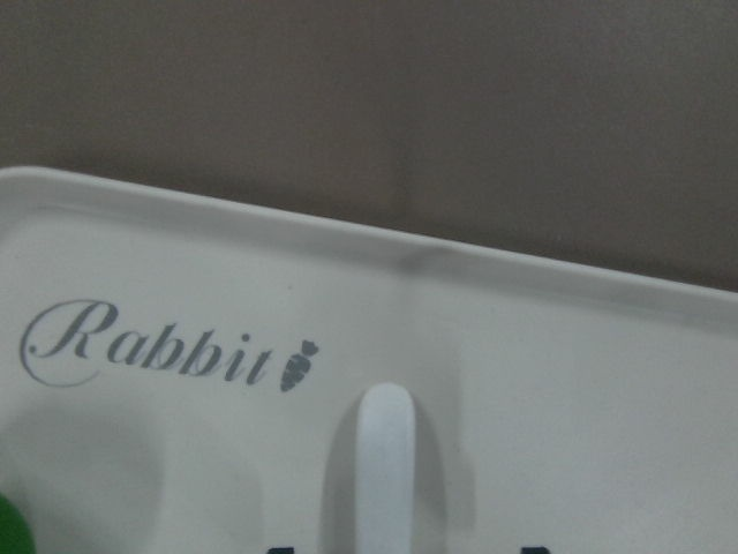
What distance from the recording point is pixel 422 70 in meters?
0.171

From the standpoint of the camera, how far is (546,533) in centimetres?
17.1

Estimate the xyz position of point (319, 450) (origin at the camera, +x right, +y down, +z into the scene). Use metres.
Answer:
(-0.015, 0.053, 0.165)

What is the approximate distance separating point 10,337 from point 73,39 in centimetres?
9.2

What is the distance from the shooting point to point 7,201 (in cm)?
15.3

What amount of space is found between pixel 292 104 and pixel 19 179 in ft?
0.265

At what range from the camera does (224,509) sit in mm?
163

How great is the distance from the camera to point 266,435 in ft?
0.538

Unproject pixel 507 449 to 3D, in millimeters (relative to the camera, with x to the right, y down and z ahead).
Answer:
(44, 54, 170)

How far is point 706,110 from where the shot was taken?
178 millimetres

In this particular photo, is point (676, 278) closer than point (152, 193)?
No

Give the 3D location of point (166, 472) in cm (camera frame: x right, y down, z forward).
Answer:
(-6.1, 5.8, 16.1)

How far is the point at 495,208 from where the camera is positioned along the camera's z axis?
0.172 metres

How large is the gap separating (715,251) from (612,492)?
0.086 meters

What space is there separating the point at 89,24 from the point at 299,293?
0.341 ft

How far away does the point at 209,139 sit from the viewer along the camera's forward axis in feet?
0.542

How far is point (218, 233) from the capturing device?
163 mm

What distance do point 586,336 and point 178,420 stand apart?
0.130 m

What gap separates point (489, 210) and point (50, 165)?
0.446 ft
